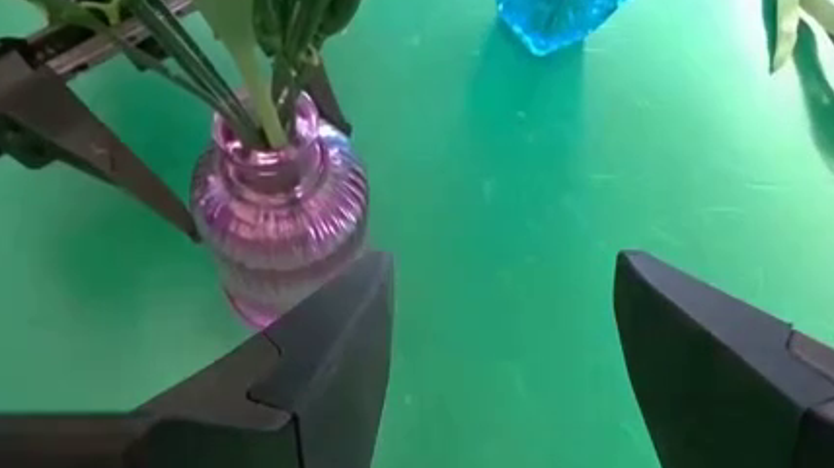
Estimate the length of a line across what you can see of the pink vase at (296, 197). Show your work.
Real span ~ 5.6 cm
Edges: (204, 238), (363, 169)
Apparent span = sqrt((363 - 204)**2 + (238 - 169)**2) = 173 px
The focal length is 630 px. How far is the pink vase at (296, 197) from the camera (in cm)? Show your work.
Depth = focal length * real span / apparent span = 630 * 5.6 / 173 = 20.4 cm
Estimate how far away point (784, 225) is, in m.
0.342
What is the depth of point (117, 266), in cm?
28.3
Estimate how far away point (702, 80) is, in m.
0.385
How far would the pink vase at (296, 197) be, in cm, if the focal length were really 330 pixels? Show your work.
Depth = focal length * real span / apparent span = 330 * 5.6 / 173 = 10.7 cm
